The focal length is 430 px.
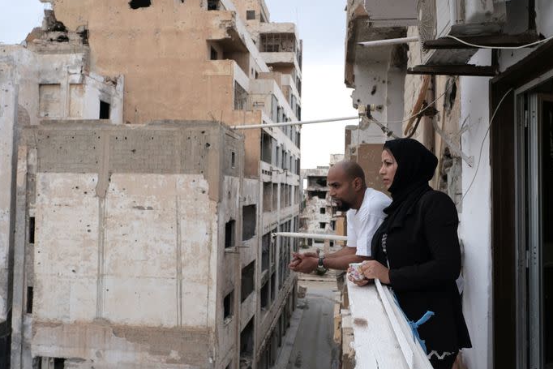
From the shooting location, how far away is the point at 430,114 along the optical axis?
4.48 meters

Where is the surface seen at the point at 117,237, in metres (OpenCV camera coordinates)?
(-4.51, 1.50, 12.41)

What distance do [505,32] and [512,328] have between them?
70.7 inches

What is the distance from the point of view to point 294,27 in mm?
32812

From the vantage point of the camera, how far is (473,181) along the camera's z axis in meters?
3.02

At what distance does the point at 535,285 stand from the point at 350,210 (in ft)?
4.13

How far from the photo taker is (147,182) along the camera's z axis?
12235 mm

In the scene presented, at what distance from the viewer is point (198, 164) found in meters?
12.1

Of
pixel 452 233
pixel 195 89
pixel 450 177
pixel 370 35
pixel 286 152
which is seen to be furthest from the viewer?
pixel 286 152

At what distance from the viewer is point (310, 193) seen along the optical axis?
144 ft

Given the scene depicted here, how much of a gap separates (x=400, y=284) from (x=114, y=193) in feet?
38.0

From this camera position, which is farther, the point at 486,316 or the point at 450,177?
the point at 450,177

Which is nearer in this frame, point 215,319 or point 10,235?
point 215,319

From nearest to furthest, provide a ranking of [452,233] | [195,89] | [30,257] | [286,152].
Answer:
[452,233] → [30,257] → [195,89] → [286,152]

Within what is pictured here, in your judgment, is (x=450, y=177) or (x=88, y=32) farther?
(x=88, y=32)

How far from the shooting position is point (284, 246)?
2742 centimetres

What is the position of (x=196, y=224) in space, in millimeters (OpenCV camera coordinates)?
(-2242, 1116, 12161)

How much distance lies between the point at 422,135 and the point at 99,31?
17475 millimetres

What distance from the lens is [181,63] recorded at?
59.5 feet

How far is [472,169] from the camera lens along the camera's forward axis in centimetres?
306

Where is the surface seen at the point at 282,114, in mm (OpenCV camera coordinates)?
(372, -4197, 25734)

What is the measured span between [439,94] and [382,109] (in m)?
5.12

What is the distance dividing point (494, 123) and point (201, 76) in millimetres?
16395
